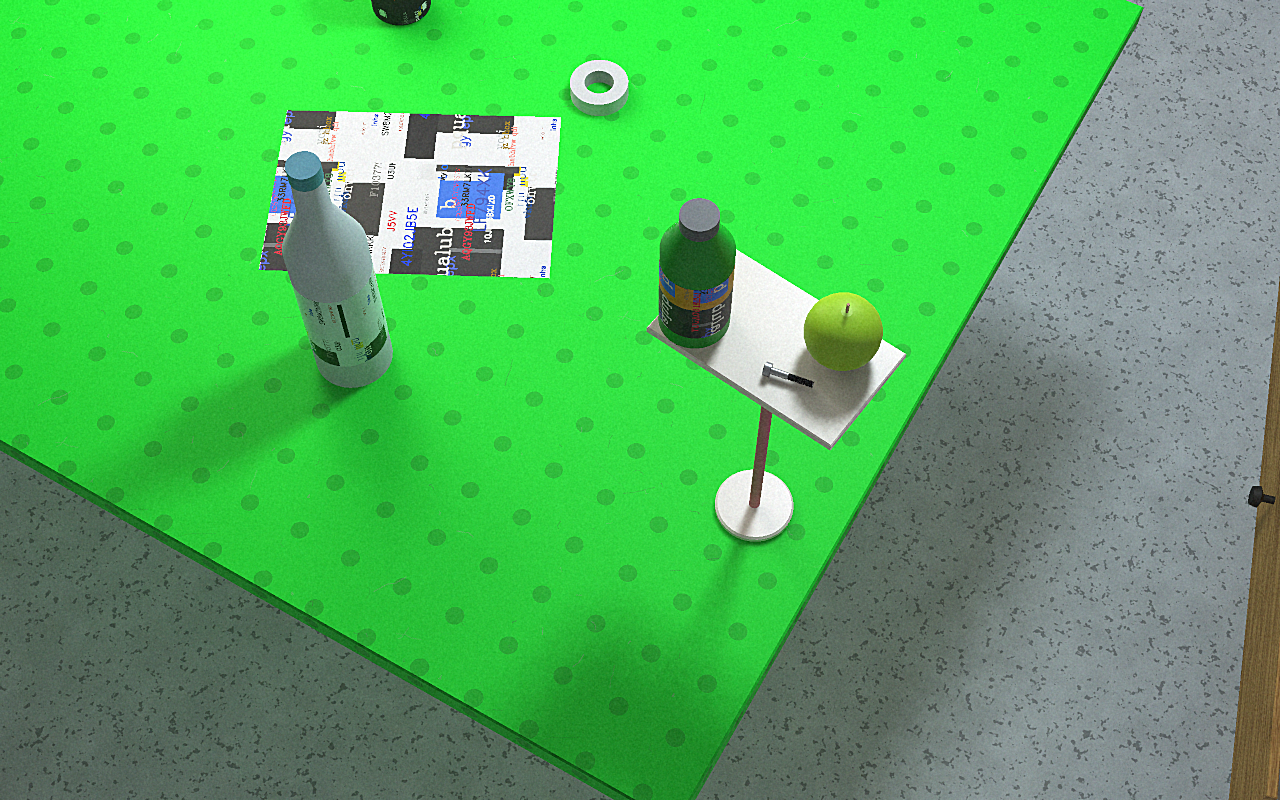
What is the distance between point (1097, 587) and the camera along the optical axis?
8.209 ft

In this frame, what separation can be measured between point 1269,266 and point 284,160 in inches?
67.98

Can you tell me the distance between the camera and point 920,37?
1891mm

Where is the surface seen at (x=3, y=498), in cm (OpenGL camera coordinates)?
(-96.5, -14.9, -257.3)

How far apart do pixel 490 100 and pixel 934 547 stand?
3.498 ft

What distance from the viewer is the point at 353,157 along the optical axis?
5.920 feet

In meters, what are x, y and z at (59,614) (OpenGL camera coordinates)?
(-0.848, -0.313, -2.478)

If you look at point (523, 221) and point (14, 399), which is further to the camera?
point (523, 221)

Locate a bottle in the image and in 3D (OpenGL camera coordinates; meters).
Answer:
(334, 281), at (-0.271, 0.105, -1.505)

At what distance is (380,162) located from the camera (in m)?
1.801

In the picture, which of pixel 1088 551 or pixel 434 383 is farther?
pixel 1088 551

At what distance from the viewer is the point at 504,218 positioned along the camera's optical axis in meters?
1.764

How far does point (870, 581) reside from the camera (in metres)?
2.506

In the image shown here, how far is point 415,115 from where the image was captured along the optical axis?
1834 mm

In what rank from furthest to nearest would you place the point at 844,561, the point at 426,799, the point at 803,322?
1. the point at 844,561
2. the point at 426,799
3. the point at 803,322

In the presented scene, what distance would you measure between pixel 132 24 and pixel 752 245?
0.748 metres

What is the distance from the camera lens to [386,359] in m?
1.659

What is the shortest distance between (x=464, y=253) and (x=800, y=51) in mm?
451
